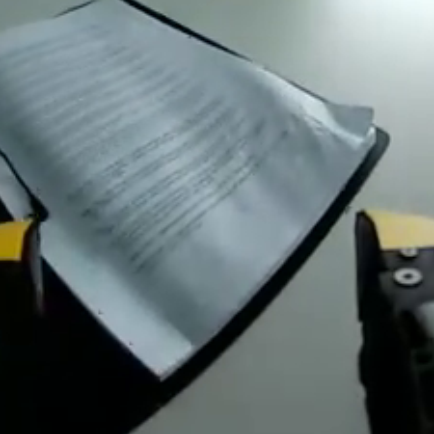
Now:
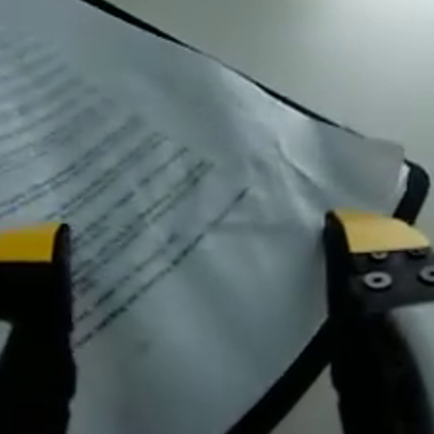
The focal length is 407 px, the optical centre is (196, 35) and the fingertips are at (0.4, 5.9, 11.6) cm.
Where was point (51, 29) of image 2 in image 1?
[143, 42]
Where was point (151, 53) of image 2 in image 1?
[219, 60]
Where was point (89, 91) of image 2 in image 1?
[184, 82]
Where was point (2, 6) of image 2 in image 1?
[101, 24]
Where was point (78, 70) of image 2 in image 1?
[172, 69]
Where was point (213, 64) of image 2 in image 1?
[259, 68]
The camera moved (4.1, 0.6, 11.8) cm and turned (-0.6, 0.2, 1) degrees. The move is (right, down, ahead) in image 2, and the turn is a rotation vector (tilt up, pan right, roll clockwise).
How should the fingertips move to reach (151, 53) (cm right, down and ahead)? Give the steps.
Match in image 1: (219, 60)
Lens distortion: small
With the camera's turn undone = (219, 60) rotated by (0.6, -0.2, -1) degrees = (218, 55)
Parallax in x = 218 - 151 = 67 px
Pixels from centre = 218 - 196 = 22 px
Depth = (focal length · move right - pixels from centre · move ahead) / parallax = (407 · 4.1 - 22 · 11.8) / 67 = (1668.7 - 259.6) / 67 = 1409.1 / 67 = 21.0 cm
Right of the camera = (x - centre x) · depth / focal length = (151 - 196) · 21.0 / 407 = -2.3 cm
Down from the camera = (y - centre y) · depth / focal length = (53 - 35) · 21.0 / 407 = 0.9 cm
Offset = (right, down, depth) - fingertips = (-2.3, 0.9, 21.0) - (0.4, 5.9, 11.6) = (-2.7, -5.0, 9.4) cm
Would closing now pinch that exact spot? no
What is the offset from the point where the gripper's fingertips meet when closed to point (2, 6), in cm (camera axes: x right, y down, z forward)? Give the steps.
Match in image 1: (101, 24)
Lens distortion: too large to triangulate
Depth ≈ 25.6 cm
Right of the camera ≈ -13.2 cm
Down from the camera ≈ -2.0 cm
Offset = (right, down, depth) - fingertips = (-13.2, -2.0, 25.6) - (0.4, 5.9, 11.6) = (-13.6, -7.9, 14.0) cm
Would closing now pinch that exact spot? no
